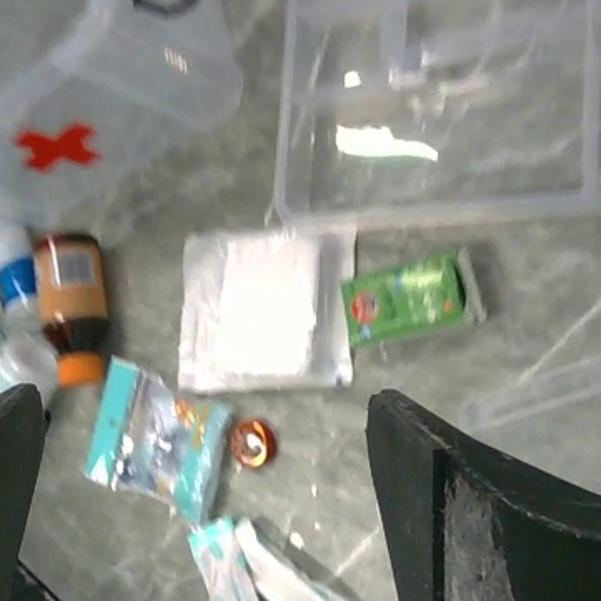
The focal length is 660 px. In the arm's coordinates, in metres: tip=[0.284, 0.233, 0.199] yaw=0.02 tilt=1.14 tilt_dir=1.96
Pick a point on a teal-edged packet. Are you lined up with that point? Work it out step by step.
Teal-edged packet: pixel (157, 442)
Going straight down, the gripper lands at: (477, 404)
Error right in the picture: about -0.186 m
Error up in the picture: about -0.022 m
Picture right, in the arm's axes = (cos(yaw), sin(yaw)) = (cos(0.02), sin(0.02)) = (1.000, 0.020)
Picture up, in the arm's axes = (-sin(yaw), cos(yaw)) = (-0.020, 1.000)
Move = error right * picture right + error up * picture up = -0.186 * (1.000, 0.020) + (-0.022) * (-0.020, 1.000) = (-0.186, -0.026) m
New position = tip + move = (0.284, 0.233) + (-0.186, -0.026) = (0.098, 0.207) m
Length of the move = sqrt((-0.186)^2 + (-0.026)^2) = 0.188 m
Lined up (within 0.02 m)? 0.188 >= 0.02, so no
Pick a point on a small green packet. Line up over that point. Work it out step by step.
Small green packet: pixel (423, 297)
Going straight down, the gripper lands at: (477, 404)
Error right in the picture: about -0.015 m
Error up in the picture: about 0.048 m
Picture right, in the arm's axes = (cos(yaw), sin(yaw)) = (cos(0.02), sin(0.02)) = (1.000, 0.020)
Picture up, in the arm's axes = (-sin(yaw), cos(yaw)) = (-0.020, 1.000)
Move = error right * picture right + error up * picture up = -0.015 * (1.000, 0.020) + 0.048 * (-0.020, 1.000) = (-0.016, 0.048) m
New position = tip + move = (0.284, 0.233) + (-0.016, 0.048) = (0.268, 0.281) m
Length of the move = sqrt((-0.016)^2 + 0.048^2) = 0.051 m
Already lined up (within 0.02 m)? 0.051 >= 0.02, so no
